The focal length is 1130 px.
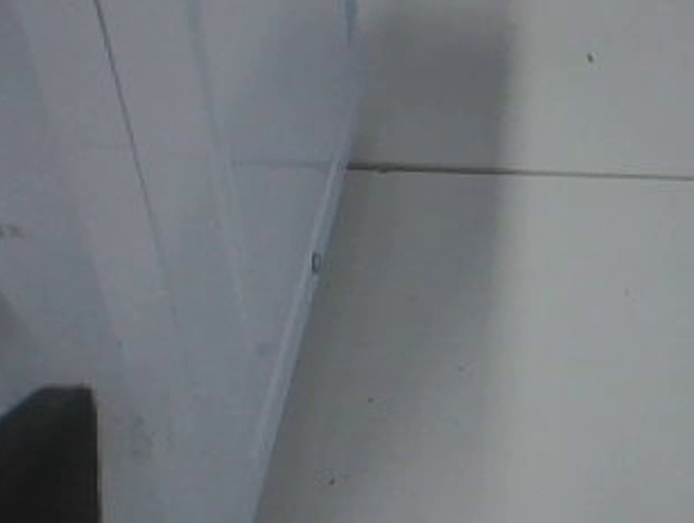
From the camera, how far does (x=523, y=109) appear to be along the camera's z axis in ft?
1.84

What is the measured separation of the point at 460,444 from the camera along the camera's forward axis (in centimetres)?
41.6

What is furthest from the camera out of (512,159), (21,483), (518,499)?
(512,159)

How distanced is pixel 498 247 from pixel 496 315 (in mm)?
40

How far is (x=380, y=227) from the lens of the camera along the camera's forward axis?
0.51m

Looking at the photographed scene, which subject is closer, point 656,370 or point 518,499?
point 518,499

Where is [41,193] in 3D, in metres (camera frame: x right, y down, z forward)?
(-0.061, -0.014, 0.230)

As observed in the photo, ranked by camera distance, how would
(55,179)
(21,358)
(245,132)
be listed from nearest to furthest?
1. (55,179)
2. (21,358)
3. (245,132)

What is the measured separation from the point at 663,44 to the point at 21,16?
0.46 m

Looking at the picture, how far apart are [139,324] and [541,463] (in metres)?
0.19

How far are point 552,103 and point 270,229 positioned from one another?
23.2 cm

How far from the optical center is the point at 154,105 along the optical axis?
26.8 centimetres

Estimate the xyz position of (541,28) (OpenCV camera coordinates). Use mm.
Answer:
(108, -129, 615)

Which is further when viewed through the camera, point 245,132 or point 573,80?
point 573,80

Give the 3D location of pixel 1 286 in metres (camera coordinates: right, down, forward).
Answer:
(-0.074, 0.005, 0.249)

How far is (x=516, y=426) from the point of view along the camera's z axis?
1.376 ft

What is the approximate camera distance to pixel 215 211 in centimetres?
32.2

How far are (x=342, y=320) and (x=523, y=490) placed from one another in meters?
0.11

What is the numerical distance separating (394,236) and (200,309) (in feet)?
0.65

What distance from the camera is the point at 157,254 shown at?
27.7cm

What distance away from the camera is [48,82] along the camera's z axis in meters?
0.21

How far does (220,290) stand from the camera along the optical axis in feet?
1.08

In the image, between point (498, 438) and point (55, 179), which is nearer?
point (55, 179)
